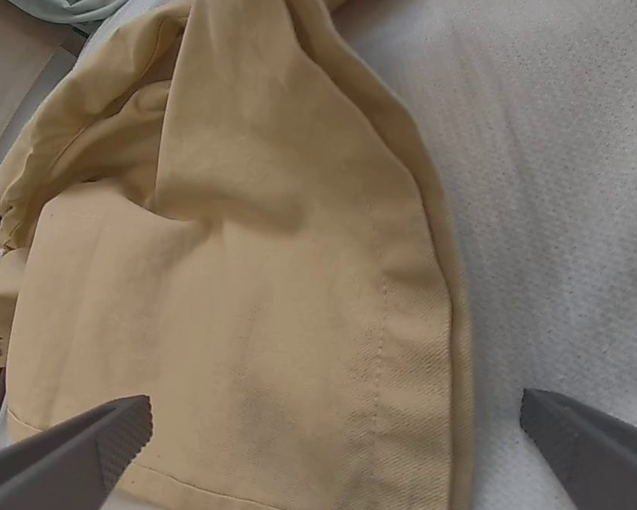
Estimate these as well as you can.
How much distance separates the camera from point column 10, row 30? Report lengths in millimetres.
Approx. 928 millimetres.

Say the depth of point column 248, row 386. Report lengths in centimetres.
Approx. 13.0 centimetres.

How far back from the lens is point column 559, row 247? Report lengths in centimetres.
Approx. 8.1 centimetres.

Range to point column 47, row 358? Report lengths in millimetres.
Approx. 172 millimetres.

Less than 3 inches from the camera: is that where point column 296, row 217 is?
Nope.

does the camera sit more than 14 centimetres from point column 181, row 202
Yep.

